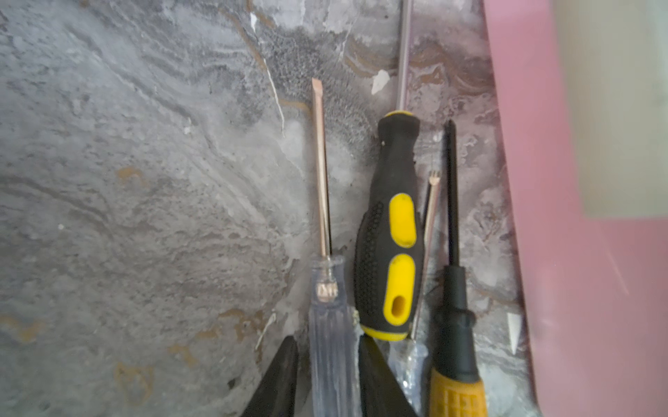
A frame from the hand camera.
> From the camera, how far is the orange-handled screwdriver at pixel x=456, y=393 in centimeters?
9.3
> farther from camera: the black-and-yellow screwdriver at pixel x=392, y=235 or pixel x=494, y=243?
pixel x=494, y=243
> Find the depth of pixel x=534, y=291. Give it in centimeters.
10.8
> does the camera sit more than 20 cm from pixel x=392, y=147
Yes or no?
No
> What's the range from the camera to pixel x=307, y=349 in centimeters?
10.0
